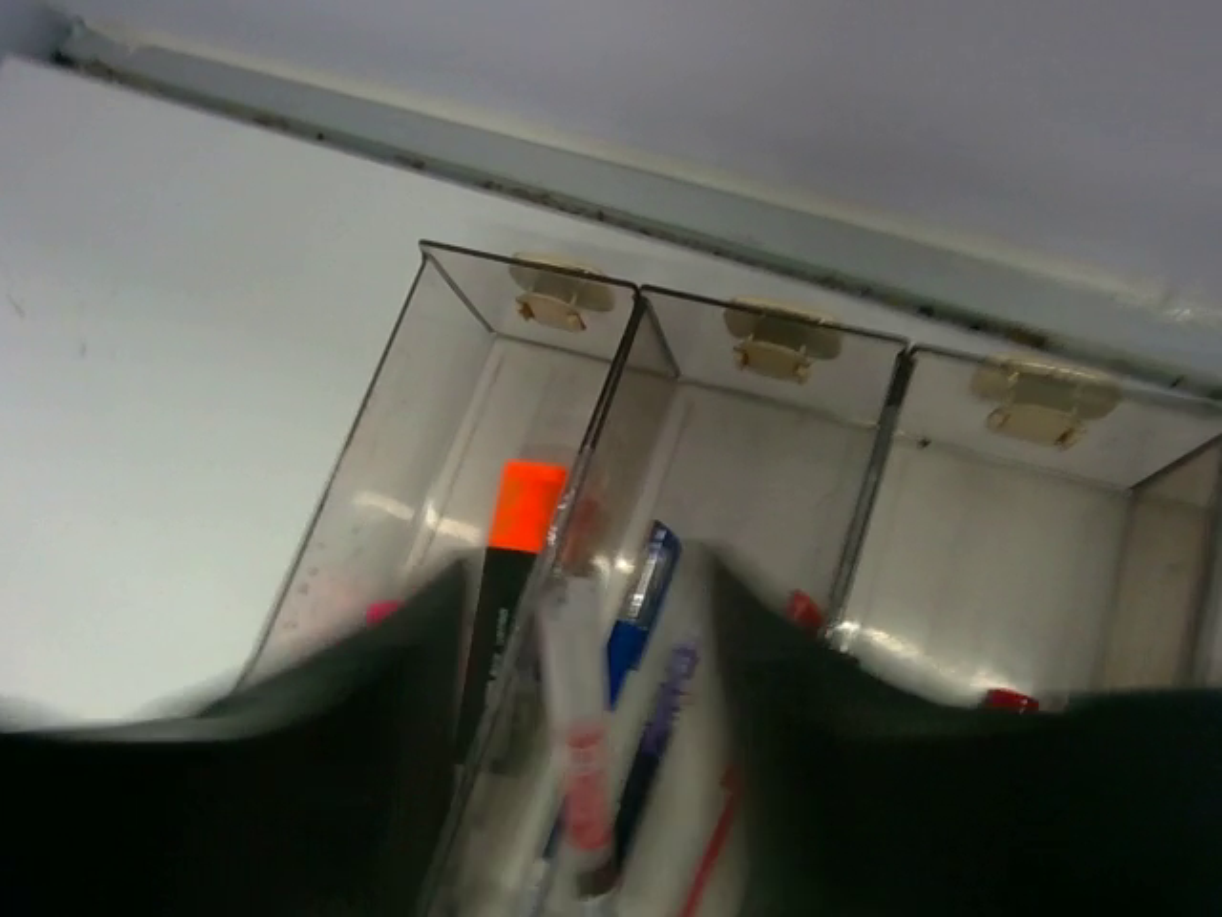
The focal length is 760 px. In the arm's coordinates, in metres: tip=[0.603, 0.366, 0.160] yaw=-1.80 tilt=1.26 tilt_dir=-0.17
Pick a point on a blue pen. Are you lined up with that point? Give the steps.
Blue pen: pixel (642, 602)
Going straight down, the gripper lands at: (674, 646)
Error right in the picture ≈ -0.010 m
Error up in the picture ≈ 0.015 m
Picture right, in the arm's axes = (cos(yaw), sin(yaw)) = (cos(-1.80), sin(-1.80)) = (-0.227, -0.974)
Picture up, in the arm's axes = (-sin(yaw), cos(yaw)) = (0.974, -0.227)
Move = error right · picture right + error up · picture up = -0.010 · (-0.227, -0.974) + 0.015 · (0.974, -0.227) = (0.017, 0.006) m
New position = tip + move = (0.603, 0.366) + (0.017, 0.006) = (0.620, 0.372) m
Length of the move = √(0.017² + 0.006²) = 0.018 m
Lined up (within 0.02 m)? 0.018 < 0.02, so yes
